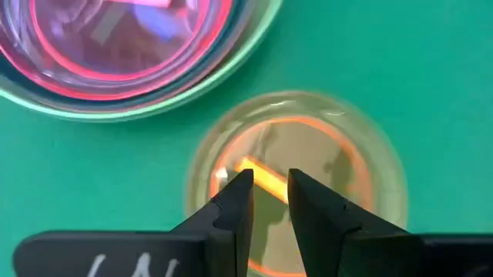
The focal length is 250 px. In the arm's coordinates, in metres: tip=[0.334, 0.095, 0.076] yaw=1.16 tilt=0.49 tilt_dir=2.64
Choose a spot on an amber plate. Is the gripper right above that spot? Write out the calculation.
Amber plate: pixel (347, 154)
Spot straight below the gripper: (257, 181)
Offset right in the picture ≈ 0.069 m
Offset up in the picture ≈ 0.020 m
Picture right, in the arm's axes = (cos(yaw), sin(yaw)) = (cos(1.16), sin(1.16)) = (0.399, 0.917)
Picture up, in the arm's axes = (-sin(yaw), cos(yaw)) = (-0.917, 0.399)
Move = offset right × picture right + offset up × picture up = 0.069 × (0.399, 0.917) + 0.020 × (-0.917, 0.399) = (0.009, 0.071) m
Goal = tip + move = (0.334, 0.095) + (0.009, 0.071) = (0.343, 0.166) m
Distance to move = √(0.009² + 0.071²) = 0.072 m
Lined up (within 0.02 m)? 0.072 ≥ 0.02, so no
